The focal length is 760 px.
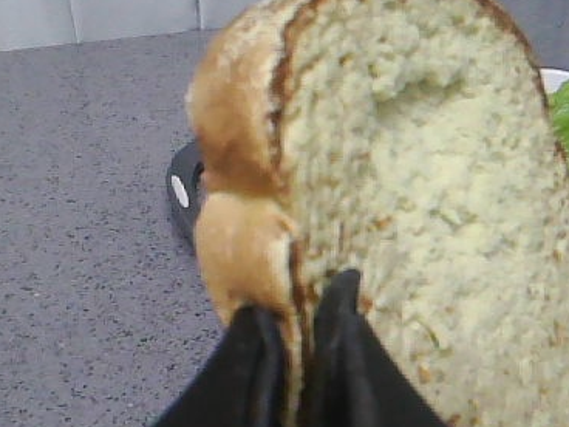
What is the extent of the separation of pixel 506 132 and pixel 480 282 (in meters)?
0.033

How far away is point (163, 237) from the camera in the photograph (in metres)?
0.470

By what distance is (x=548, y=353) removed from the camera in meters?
0.164

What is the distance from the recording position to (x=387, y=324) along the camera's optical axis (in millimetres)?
137

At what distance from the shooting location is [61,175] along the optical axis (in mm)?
530

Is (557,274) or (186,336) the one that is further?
(186,336)

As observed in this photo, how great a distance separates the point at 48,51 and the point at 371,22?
62.2cm

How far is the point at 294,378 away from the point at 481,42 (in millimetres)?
83

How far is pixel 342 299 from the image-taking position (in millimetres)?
117

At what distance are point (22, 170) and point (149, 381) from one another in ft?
0.737

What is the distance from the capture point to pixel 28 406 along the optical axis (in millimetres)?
368

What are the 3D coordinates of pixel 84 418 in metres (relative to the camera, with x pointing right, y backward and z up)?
(-0.093, -0.361, -0.095)

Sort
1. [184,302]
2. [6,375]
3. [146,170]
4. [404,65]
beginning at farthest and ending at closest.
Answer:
[146,170] → [184,302] → [6,375] → [404,65]

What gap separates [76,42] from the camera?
71.8cm

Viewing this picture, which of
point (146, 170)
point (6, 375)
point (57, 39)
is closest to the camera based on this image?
point (6, 375)

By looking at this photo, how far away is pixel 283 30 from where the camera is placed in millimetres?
122

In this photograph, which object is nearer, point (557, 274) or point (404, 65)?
point (404, 65)

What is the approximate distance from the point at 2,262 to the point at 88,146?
134 millimetres

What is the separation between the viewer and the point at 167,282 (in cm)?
43.7

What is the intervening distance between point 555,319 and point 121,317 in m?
0.291

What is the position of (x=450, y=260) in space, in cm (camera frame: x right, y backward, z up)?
(3.3, -14.9, -0.9)

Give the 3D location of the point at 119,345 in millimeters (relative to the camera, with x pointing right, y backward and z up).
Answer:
(-85, -398, -68)

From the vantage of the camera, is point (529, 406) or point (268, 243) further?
point (529, 406)
